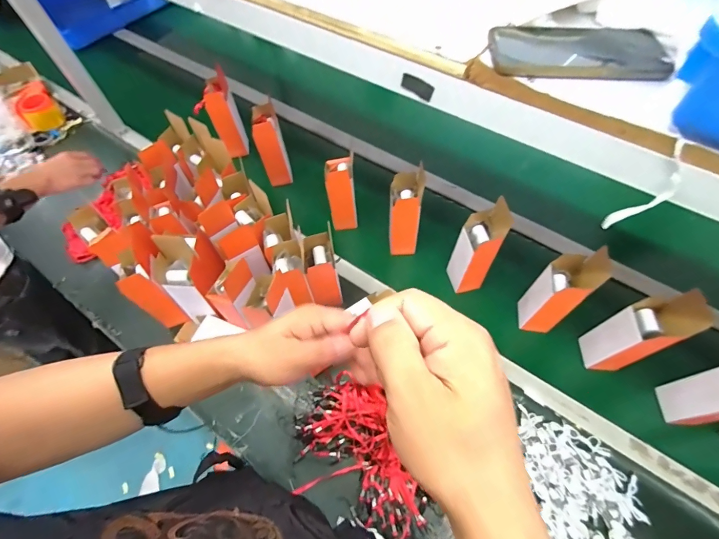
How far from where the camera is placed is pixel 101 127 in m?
1.240

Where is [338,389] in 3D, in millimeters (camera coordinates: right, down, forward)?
(-42, 237, 751)

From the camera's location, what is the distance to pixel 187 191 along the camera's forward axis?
31.85 inches

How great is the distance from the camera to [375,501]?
650 mm

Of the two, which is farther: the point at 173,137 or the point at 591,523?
the point at 173,137

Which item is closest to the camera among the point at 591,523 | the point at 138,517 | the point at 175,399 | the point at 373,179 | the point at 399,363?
the point at 399,363

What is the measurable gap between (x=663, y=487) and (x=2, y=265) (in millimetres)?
1390

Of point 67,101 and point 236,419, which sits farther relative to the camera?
point 67,101

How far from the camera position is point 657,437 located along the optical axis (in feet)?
2.665

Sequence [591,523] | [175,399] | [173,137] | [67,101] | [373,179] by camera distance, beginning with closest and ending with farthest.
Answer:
[175,399] < [591,523] < [173,137] < [373,179] < [67,101]

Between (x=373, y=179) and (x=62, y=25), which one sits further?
(x=62, y=25)

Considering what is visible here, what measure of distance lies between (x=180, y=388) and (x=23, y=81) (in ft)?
5.097

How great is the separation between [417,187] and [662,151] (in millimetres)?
484

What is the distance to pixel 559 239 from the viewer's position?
869 millimetres

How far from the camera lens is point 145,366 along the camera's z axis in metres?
0.354

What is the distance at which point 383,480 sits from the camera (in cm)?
66.3

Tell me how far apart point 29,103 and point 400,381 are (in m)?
1.534

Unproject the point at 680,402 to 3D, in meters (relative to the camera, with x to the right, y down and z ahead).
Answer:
(0.561, 0.233, 0.667)

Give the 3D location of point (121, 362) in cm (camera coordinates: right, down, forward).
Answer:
(-22.0, 8.6, 35.3)

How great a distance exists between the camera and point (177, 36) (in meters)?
1.553

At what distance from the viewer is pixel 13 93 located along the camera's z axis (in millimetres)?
1224

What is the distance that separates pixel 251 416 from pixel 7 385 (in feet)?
1.465

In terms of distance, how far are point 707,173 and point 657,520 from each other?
2.012ft
